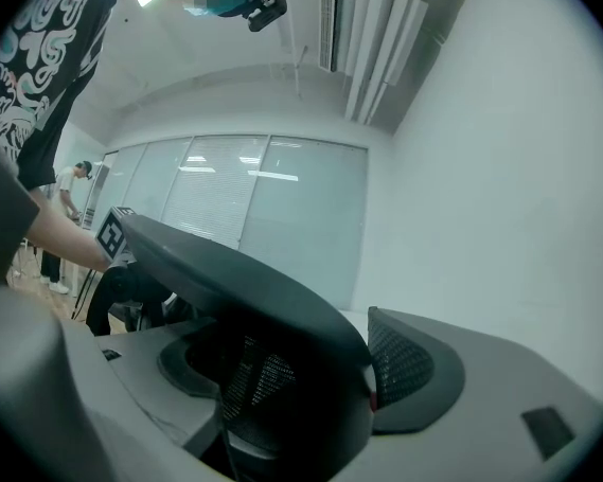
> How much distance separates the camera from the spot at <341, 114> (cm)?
153.9 cm from the camera.
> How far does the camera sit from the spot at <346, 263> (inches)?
I'd estimate 54.5 in.
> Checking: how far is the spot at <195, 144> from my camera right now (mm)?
1636 mm, roughly.
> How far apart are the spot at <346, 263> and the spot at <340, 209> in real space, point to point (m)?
That's roughly 0.496 m.
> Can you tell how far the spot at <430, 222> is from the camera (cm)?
83.5 cm.
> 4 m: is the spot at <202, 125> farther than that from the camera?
no
